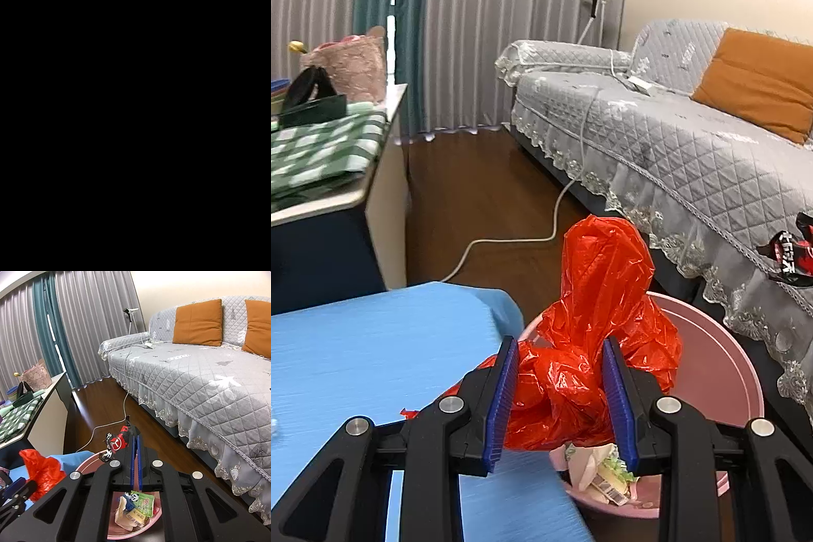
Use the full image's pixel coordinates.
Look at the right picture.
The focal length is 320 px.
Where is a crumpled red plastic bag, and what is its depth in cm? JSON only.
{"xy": [592, 342], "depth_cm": 12.2}
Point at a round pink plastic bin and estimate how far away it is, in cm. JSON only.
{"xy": [733, 373], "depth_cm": 29.8}
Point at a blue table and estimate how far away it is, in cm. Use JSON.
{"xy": [354, 342], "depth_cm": 22.3}
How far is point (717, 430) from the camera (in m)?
0.07
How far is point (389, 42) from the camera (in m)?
1.36
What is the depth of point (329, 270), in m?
0.23
